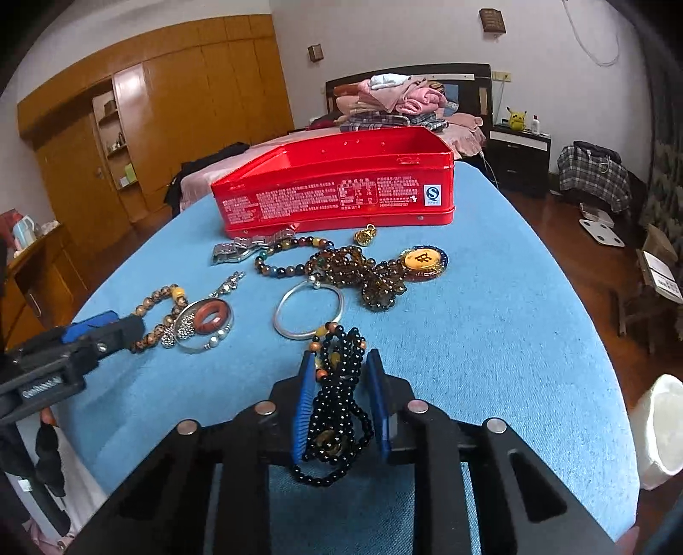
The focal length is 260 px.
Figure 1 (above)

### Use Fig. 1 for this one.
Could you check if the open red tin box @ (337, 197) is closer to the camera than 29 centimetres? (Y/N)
Y

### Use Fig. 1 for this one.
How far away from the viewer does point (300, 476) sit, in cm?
Looks like 8.6 centimetres.

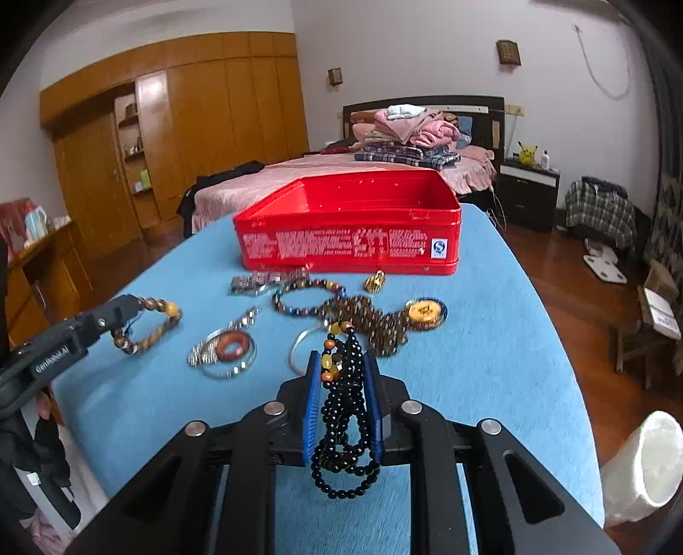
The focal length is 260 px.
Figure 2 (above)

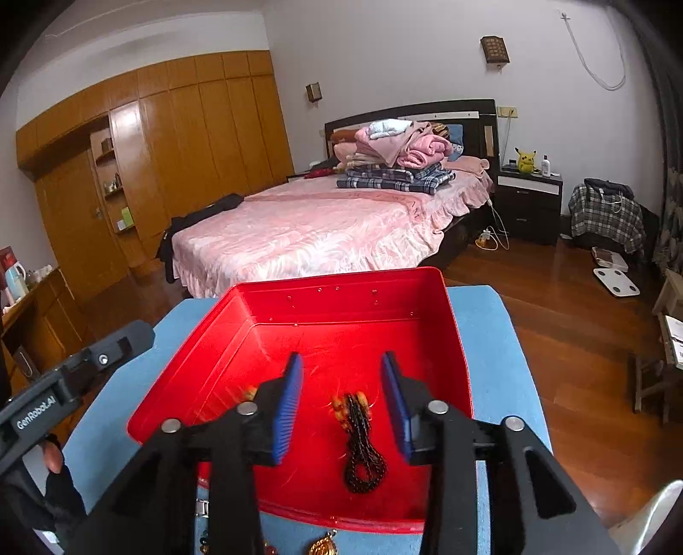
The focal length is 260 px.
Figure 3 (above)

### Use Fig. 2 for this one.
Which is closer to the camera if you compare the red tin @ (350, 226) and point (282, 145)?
The red tin @ (350, 226).

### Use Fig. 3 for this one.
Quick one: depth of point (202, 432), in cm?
That's 6.5 centimetres.

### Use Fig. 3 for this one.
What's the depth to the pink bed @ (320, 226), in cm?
Maybe 85.1 centimetres.

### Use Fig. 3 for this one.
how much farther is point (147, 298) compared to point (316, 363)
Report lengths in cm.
by 169.4 centimetres

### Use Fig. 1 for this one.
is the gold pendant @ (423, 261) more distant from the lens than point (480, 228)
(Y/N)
N

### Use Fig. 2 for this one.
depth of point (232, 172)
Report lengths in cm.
Depth: 171.6 centimetres.

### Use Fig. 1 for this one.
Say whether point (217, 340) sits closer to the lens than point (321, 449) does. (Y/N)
N

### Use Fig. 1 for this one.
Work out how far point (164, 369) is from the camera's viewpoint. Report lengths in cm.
I'd estimate 14.2 centimetres.

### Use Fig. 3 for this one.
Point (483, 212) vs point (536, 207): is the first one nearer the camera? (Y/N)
N

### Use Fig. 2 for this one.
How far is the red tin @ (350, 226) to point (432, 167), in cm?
Straight line: 126.0 centimetres.

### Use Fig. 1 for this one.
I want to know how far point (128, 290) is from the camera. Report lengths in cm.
Maybe 24.1 centimetres.

